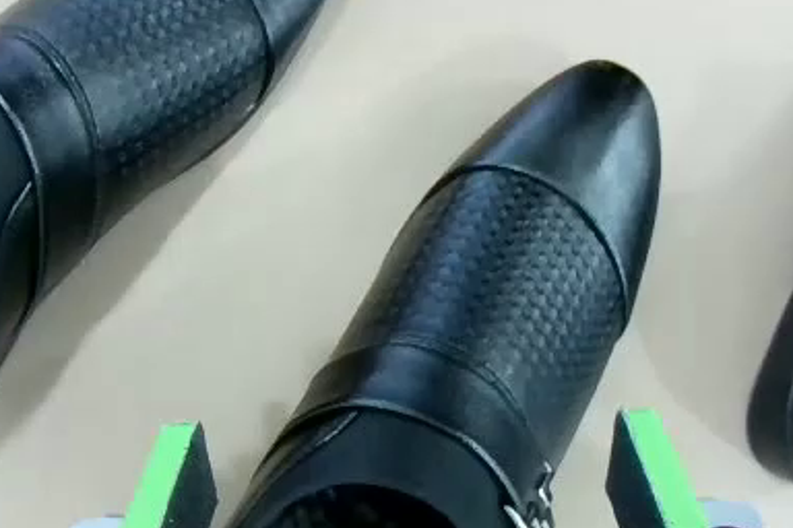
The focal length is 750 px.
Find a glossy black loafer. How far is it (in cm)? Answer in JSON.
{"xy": [391, 522], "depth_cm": 17.8}
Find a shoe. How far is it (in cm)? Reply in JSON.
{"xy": [19, 137], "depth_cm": 16.6}
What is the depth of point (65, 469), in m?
0.239
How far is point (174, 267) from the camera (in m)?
0.256
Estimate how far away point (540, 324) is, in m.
0.207
